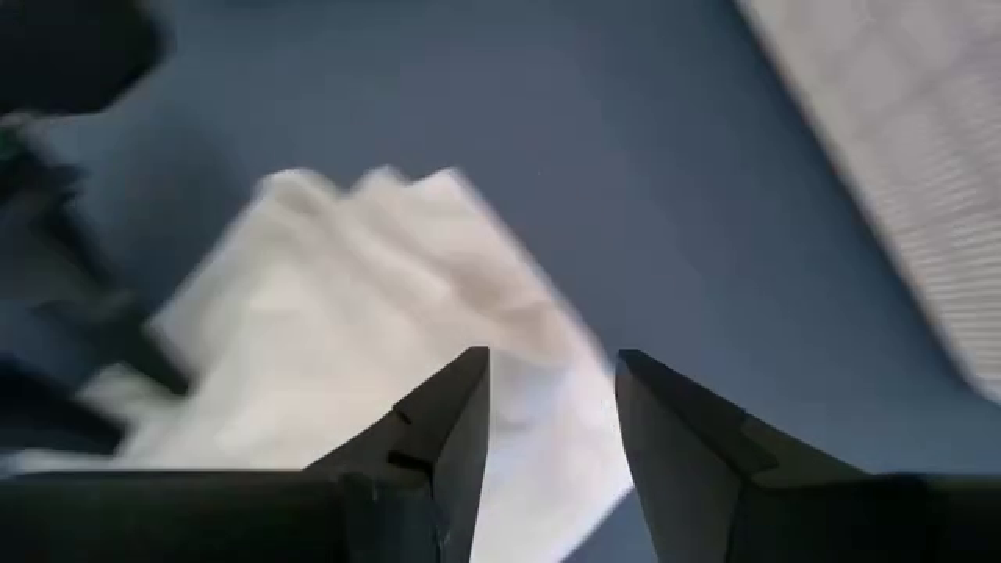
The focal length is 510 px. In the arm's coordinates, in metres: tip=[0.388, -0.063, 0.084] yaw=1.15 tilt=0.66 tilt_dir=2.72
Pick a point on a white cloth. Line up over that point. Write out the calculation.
White cloth: at (349, 286)
Spot straight below the gripper: (529, 400)
Error right in the picture ~ -0.069 m
Error up in the picture ~ 0.041 m
Picture right, in the arm's axes = (cos(yaw), sin(yaw)) = (cos(1.15), sin(1.15)) = (0.408, 0.913)
Picture up, in the arm's axes = (-sin(yaw), cos(yaw)) = (-0.913, 0.408)
Move = error right * picture right + error up * picture up = -0.069 * (0.408, 0.913) + 0.041 * (-0.913, 0.408) = (-0.066, -0.046) m
New position = tip + move = (0.388, -0.063) + (-0.066, -0.046) = (0.322, -0.109) m
Length of the move = sqrt((-0.066)**2 + (-0.046)**2) = 0.080 m
Lined up before the move (within 0.02 m)? 0.080 >= 0.02, so no
